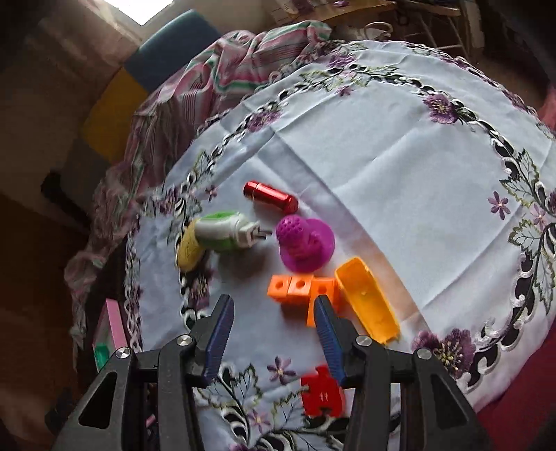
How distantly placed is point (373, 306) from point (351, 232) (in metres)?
0.075

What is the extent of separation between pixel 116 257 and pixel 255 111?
0.507 meters

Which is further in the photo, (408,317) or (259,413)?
(259,413)

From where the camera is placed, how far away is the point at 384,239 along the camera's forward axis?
167mm

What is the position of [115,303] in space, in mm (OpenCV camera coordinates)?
(-346, 134, 361)

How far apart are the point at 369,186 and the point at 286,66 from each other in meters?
0.343

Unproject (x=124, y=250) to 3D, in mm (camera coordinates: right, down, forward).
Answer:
(-365, 20, 436)

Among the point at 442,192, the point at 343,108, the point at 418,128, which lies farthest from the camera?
the point at 343,108

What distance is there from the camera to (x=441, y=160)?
0.511ft

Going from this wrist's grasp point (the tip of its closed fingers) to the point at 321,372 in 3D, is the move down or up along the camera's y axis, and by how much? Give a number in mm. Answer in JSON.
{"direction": "down", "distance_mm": 65}

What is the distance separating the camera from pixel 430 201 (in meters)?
0.154

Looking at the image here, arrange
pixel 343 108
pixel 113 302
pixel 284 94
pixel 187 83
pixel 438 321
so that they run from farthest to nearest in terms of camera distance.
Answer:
pixel 187 83 → pixel 113 302 → pixel 284 94 → pixel 343 108 → pixel 438 321

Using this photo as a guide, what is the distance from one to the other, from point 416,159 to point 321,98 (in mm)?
184

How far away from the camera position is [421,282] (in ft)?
0.454

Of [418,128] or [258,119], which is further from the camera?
[258,119]

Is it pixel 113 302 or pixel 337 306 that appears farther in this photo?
pixel 113 302

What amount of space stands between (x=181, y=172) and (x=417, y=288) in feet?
1.405

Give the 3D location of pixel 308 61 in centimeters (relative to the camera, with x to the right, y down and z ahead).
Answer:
(7.2, -37.2, 31.7)

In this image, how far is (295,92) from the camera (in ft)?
0.993

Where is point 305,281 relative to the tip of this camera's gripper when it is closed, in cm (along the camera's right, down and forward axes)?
(2.5, -0.5, 4.4)

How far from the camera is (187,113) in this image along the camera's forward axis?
0.416 meters

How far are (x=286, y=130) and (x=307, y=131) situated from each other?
0.116 ft

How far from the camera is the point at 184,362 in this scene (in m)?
0.064

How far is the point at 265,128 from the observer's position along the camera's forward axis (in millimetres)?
303

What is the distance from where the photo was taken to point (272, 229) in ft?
0.771

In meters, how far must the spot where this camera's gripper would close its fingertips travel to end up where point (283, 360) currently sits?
0.084

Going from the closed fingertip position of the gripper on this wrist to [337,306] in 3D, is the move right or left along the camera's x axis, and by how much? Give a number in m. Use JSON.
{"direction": "right", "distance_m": 0.052}
